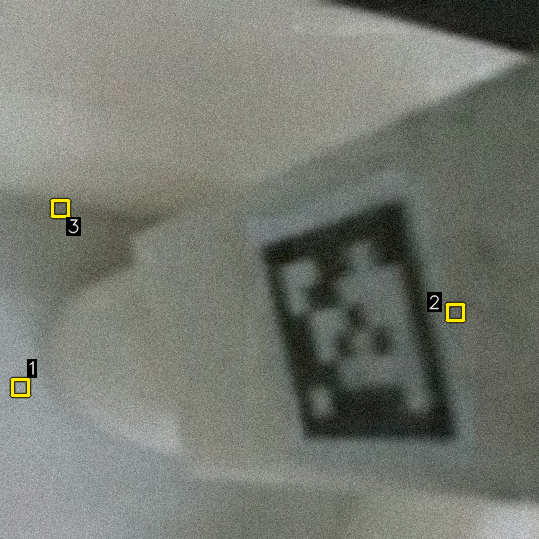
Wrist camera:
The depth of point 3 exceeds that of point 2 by seventy-four millimetres.
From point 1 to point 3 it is twenty-eight millimetres.
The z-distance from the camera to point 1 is one hundred thirty-nine millimetres.
